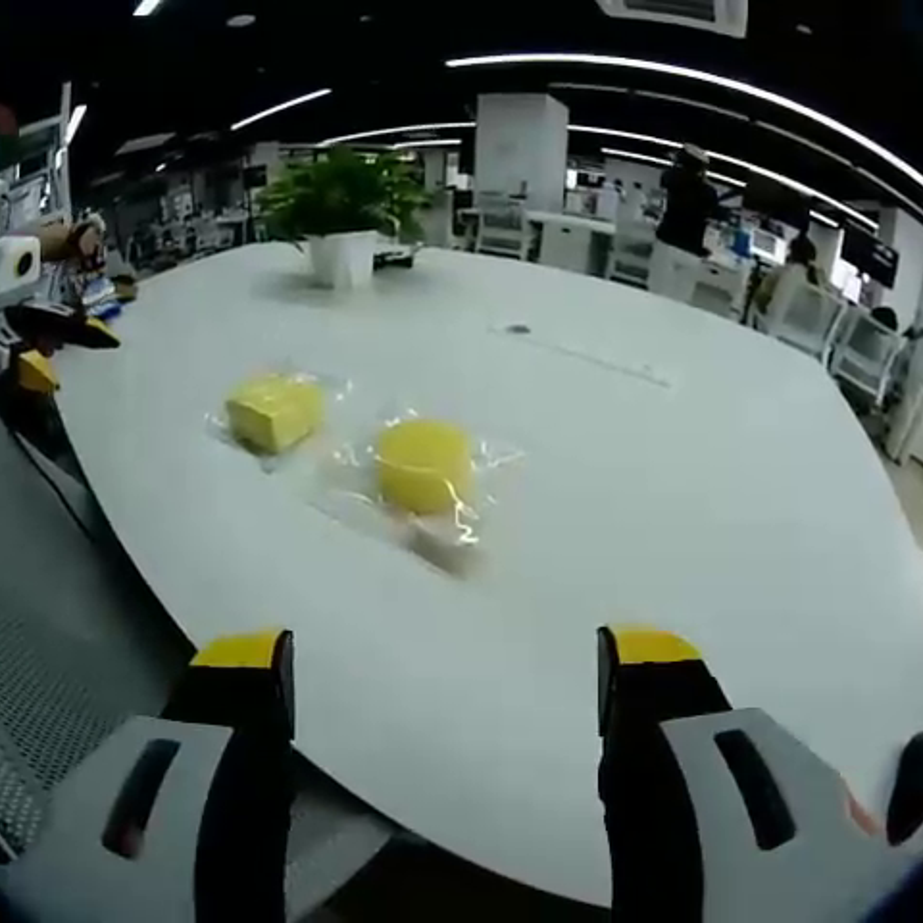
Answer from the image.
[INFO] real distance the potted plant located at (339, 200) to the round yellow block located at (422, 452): 641 millimeters
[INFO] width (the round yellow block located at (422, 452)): 69 millimeters
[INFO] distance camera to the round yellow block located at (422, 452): 305 millimeters
